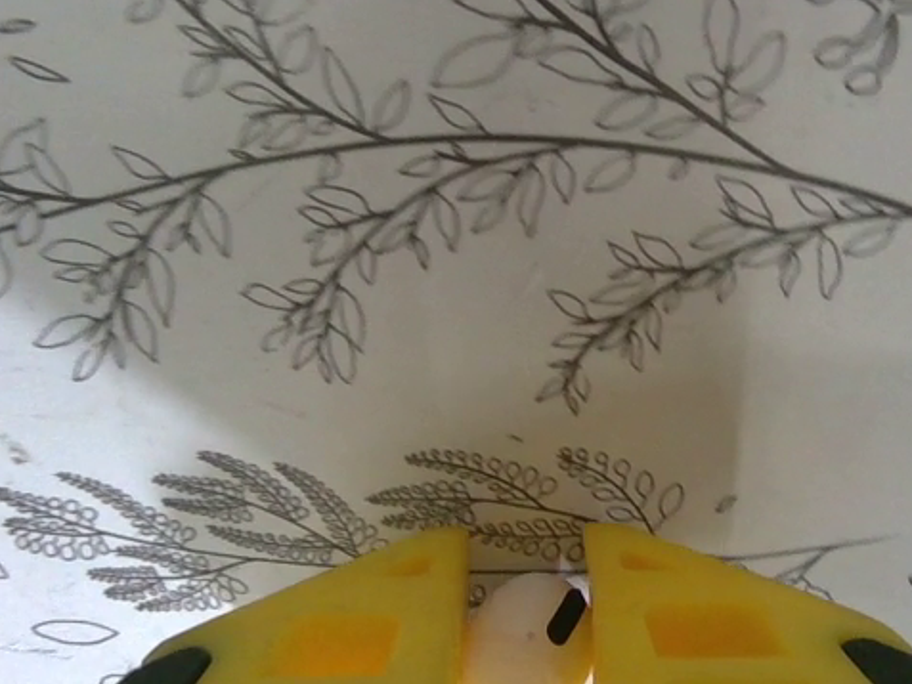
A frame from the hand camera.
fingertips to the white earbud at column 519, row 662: 1.2 cm
